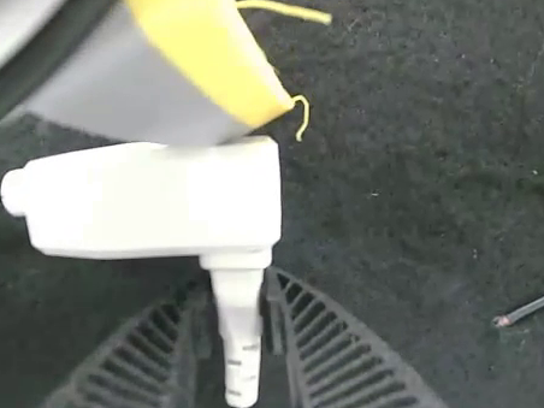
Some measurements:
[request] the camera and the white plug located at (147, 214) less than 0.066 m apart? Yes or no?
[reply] no
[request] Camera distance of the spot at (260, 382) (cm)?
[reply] 14.7
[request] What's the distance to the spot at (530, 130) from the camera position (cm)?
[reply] 17.7
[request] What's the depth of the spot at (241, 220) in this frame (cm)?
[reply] 10.9
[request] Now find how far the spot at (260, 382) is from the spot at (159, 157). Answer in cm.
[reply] 7.2
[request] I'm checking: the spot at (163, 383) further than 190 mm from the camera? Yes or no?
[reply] no
